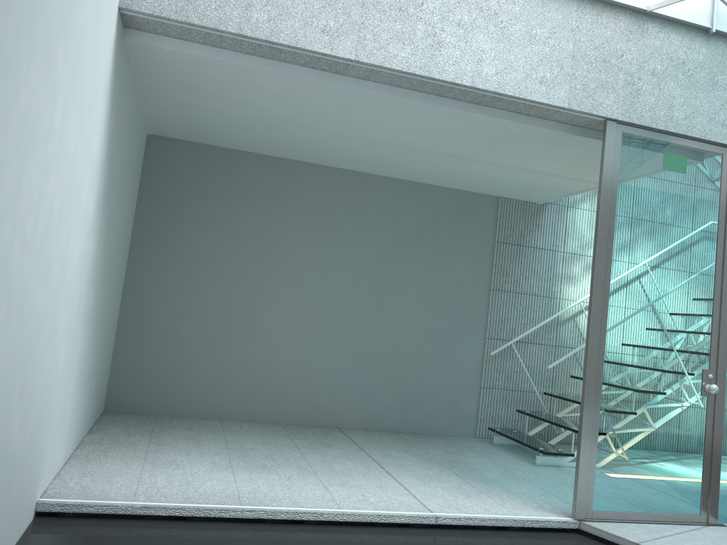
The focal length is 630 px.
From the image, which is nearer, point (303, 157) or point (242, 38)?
point (242, 38)

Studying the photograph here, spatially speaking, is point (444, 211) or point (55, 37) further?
point (444, 211)

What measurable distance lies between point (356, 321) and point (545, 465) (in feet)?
5.59

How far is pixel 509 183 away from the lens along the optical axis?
481 centimetres

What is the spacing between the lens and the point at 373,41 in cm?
296

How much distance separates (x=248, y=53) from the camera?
3001mm

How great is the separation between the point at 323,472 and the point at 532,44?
8.25ft

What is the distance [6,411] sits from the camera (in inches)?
72.1

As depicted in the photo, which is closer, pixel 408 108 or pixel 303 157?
pixel 408 108

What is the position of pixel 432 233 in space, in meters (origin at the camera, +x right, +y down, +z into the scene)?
(0.57, -0.14, 5.14)

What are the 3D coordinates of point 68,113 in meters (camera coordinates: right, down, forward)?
(-0.96, -0.45, 2.06)

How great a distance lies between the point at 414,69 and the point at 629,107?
1.21 m

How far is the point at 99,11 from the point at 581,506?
3.07 metres

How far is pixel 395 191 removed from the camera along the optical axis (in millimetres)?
5076

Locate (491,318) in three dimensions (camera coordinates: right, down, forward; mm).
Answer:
(1061, 566, 5211)

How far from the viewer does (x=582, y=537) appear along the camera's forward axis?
3.03 m

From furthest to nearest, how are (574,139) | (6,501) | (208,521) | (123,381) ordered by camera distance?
1. (123,381)
2. (574,139)
3. (208,521)
4. (6,501)

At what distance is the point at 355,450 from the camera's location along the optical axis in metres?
4.08

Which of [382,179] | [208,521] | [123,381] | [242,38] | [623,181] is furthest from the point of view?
[382,179]

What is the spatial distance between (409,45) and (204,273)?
2.43 metres

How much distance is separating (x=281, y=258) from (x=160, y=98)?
1.55 meters

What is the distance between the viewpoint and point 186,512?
261 cm

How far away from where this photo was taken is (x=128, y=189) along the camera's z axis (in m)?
3.98
